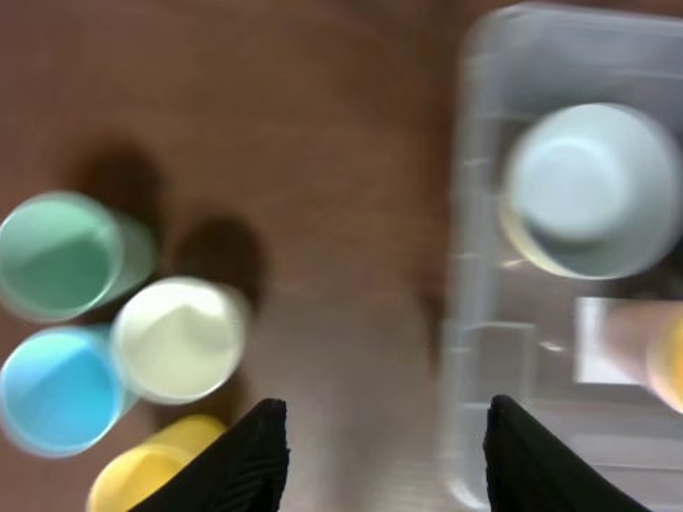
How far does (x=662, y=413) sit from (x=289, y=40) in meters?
0.439

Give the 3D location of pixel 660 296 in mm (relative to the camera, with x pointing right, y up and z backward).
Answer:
(267, -34, -364)

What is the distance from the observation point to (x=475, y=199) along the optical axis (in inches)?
9.48

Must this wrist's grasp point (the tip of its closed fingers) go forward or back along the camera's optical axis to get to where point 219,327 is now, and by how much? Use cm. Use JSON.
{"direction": "forward", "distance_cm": 21.1}

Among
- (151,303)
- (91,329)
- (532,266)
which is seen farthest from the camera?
(532,266)

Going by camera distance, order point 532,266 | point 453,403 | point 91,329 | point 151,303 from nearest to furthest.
point 453,403, point 151,303, point 91,329, point 532,266

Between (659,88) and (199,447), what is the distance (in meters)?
0.364

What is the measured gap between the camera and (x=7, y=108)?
1.272 ft

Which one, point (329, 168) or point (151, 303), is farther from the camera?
point (329, 168)

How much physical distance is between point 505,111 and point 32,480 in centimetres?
48.5

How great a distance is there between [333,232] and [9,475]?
12.80 inches

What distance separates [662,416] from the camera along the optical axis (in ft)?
1.205

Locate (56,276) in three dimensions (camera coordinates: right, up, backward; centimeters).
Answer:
(-19.5, -1.4, -33.0)

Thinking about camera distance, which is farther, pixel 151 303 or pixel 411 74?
pixel 411 74

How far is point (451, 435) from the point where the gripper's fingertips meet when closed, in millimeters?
168

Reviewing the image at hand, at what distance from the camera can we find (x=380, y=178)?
0.377 metres

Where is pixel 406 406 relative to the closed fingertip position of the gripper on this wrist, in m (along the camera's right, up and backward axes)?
(0.047, -0.089, -0.281)

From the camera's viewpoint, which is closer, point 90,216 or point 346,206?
point 90,216

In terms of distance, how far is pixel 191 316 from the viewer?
0.313 metres

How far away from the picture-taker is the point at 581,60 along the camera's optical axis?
275 millimetres

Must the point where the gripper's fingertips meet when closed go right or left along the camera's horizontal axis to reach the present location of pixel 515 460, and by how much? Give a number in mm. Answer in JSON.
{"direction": "right", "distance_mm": 23}

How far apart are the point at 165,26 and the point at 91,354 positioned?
264 mm

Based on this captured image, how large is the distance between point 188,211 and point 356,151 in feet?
0.472

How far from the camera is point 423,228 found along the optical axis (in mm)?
375

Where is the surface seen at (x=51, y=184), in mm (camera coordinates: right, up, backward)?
(-231, 58, -386)

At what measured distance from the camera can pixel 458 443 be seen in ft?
0.790

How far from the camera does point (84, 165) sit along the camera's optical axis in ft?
1.265
